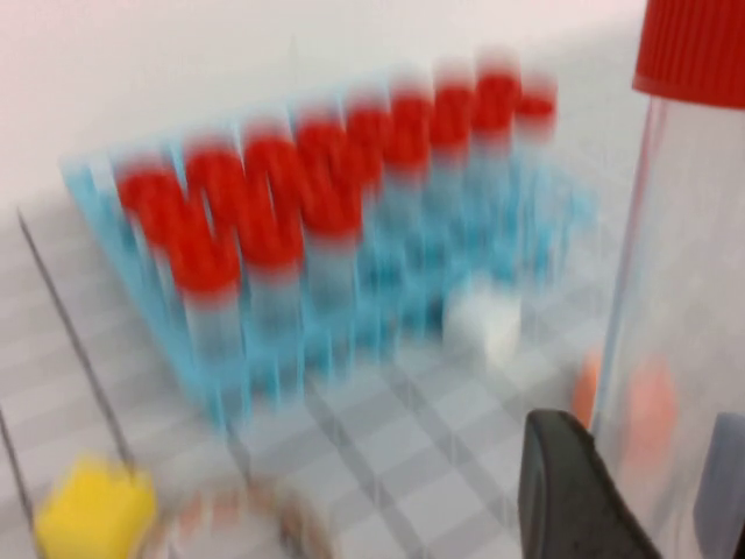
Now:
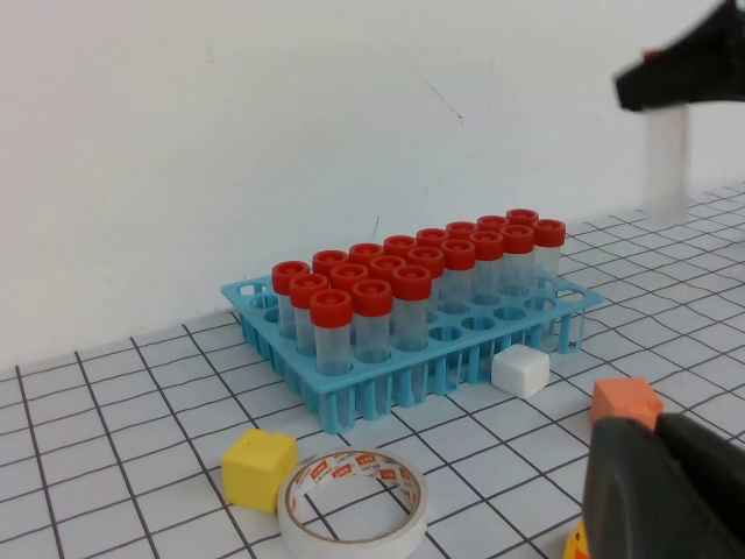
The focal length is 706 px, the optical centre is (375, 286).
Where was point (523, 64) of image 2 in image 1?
out of view
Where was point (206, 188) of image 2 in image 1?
[34, 22]
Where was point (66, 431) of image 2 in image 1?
out of view
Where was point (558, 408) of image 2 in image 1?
[527, 376]
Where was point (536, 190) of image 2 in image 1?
[509, 29]
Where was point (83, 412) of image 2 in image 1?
out of view
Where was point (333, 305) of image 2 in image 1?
[205, 267]
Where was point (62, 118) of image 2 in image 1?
out of view
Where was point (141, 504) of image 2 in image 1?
out of view
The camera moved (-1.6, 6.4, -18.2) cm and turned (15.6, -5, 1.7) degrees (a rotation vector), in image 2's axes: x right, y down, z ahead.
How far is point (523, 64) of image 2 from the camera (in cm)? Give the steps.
Same point in image 1: out of view, so can't triangulate
Depth ≈ 84.3 cm
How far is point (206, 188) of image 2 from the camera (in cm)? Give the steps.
Same point in image 1: (34, 22)
Lens distortion: small
With the camera's turn undone = (34, 22) rotated by (-15.6, 5, -1.7) degrees = (120, 239)
Parallax in x = 120 - 206 = -86 px
Pixels from centre = 120 - 375 = -255 px
Depth = (focal length * move right - pixels from centre * move ahead) / parallax = (706 * (-1.6) - (-255) * (-18.2)) / (-86) = (-1129.6 - 4641) / (-86) = -5770.6 / (-86) = 67.1 cm
